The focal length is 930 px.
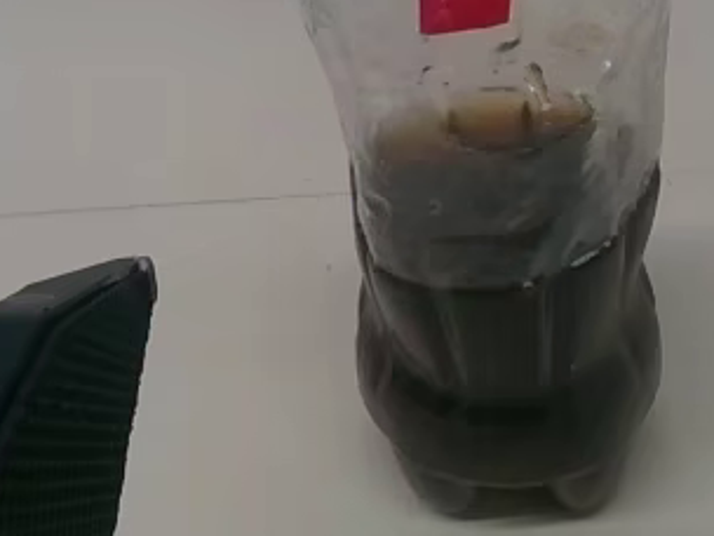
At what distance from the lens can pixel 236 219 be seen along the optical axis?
275mm

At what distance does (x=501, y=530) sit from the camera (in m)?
0.18

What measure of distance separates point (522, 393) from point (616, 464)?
3.1cm

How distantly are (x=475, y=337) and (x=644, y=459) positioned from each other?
2.31 inches

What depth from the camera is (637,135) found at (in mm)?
137

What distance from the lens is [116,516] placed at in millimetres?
89

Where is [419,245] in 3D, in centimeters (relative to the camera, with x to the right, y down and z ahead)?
(1.0, -0.4, 14.4)

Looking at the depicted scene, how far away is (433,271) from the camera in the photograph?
0.15 metres

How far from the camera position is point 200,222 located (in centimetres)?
27.8

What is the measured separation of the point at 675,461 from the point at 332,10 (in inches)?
4.55

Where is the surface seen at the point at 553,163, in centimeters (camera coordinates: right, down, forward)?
(2.8, -1.5, 13.2)

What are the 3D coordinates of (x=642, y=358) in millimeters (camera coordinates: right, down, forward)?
(52, 16, 168)

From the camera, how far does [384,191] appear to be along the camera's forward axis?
0.466ft

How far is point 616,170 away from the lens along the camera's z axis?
13.7 cm

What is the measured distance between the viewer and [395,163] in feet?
0.45
